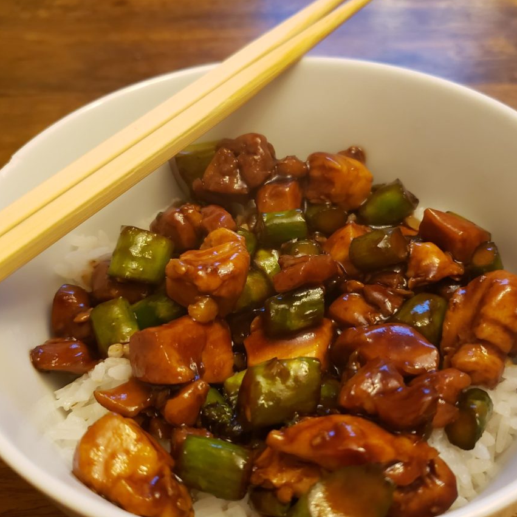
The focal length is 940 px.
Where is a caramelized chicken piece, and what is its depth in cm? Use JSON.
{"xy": [352, 445], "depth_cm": 19.7}
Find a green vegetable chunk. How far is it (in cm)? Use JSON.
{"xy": [341, 505], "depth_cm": 19.5}
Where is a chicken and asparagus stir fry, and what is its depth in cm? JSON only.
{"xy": [292, 343], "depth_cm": 23.3}
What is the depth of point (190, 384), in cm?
21.9
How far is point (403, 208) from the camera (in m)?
0.271
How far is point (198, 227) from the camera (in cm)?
26.0
